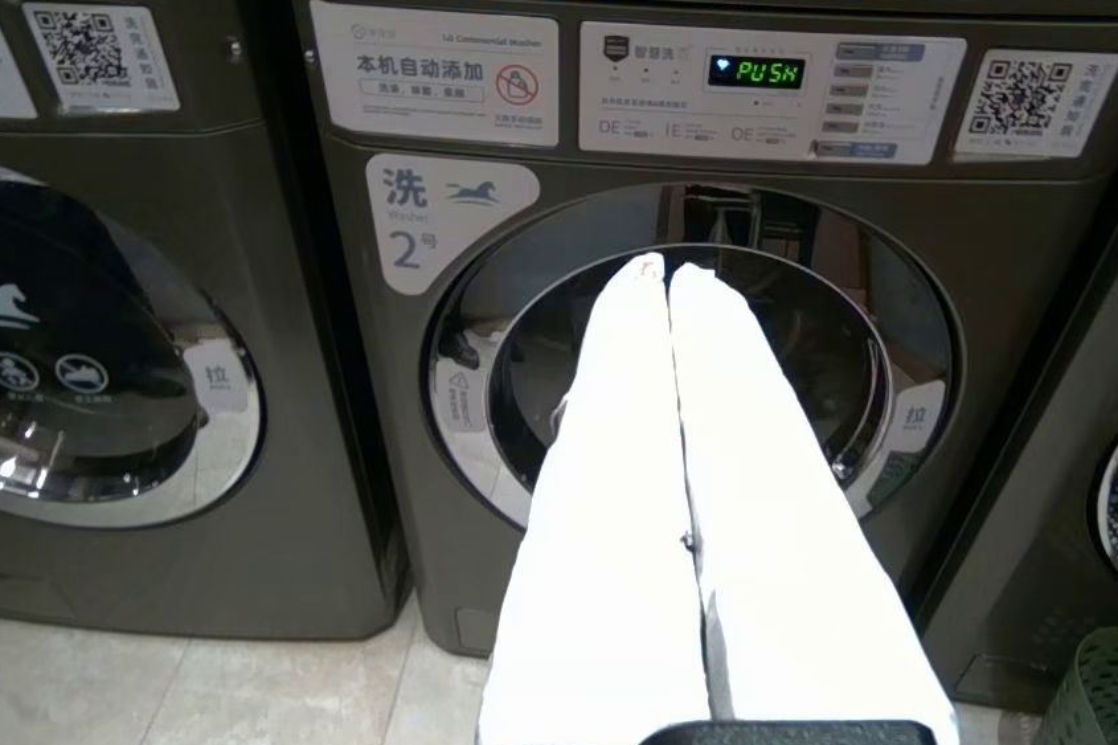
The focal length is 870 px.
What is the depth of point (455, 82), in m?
0.672
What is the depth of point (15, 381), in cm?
96.5
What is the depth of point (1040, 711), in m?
1.226
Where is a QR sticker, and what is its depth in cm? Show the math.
Pixel: (1041, 90)
Edge pixels: (970, 101), (1101, 106)
Span in the image = √((1101 − 970)² + (106 − 101)²) = 131 px
Real span ≈ 10.3 cm
Depth = focal length × real span / span in the image = 870 × 10.3 / 131 = 68.4 cm
